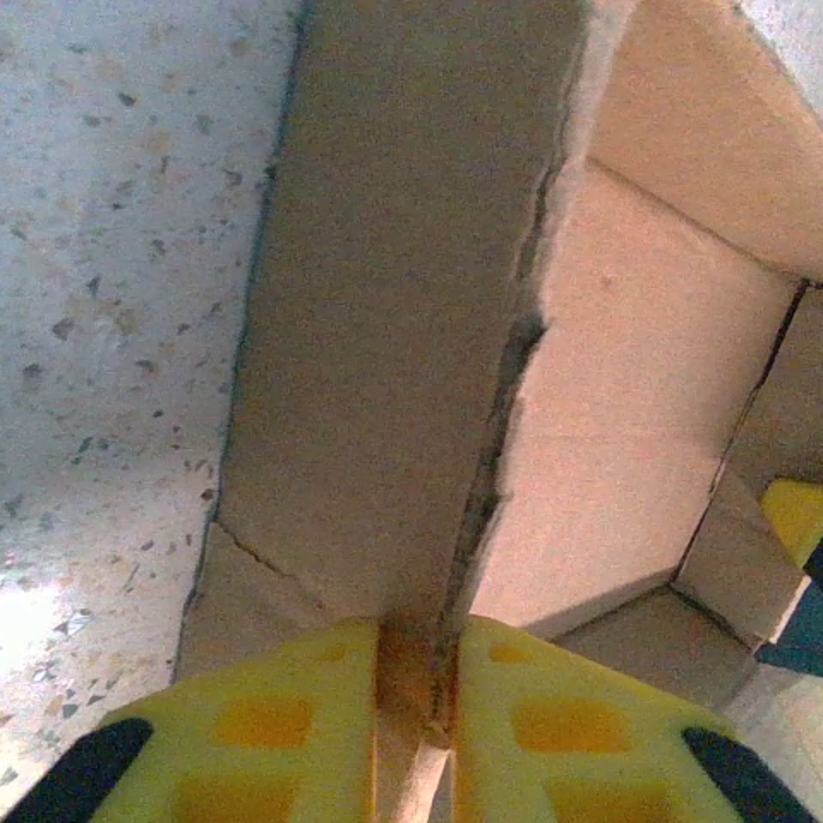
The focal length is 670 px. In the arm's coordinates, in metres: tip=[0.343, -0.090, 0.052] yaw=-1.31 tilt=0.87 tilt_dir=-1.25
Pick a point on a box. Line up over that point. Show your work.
Box: pixel (582, 290)
Where the gripper would land: (301, 583)
Error right in the image ≈ 0.107 m
Error up in the image ≈ 0.025 m
Image right, in the arm's axes = (cos(yaw), sin(yaw)) = (cos(-1.31), sin(-1.31)) = (0.258, -0.966)
Image up, in the arm's axes = (-sin(yaw), cos(yaw)) = (0.966, 0.258)
Move = error right × image right + error up × image up = 0.107 × (0.258, -0.966) + 0.025 × (0.966, 0.258) = (0.052, -0.097) m
Goal = tip + move = (0.343, -0.090) + (0.052, -0.097) = (0.395, -0.187) m
Length of the move = √(0.052² + (-0.097)²) = 0.110 m
Lined up to begin with (within 0.02 m)? 0.110 ≥ 0.02, so no
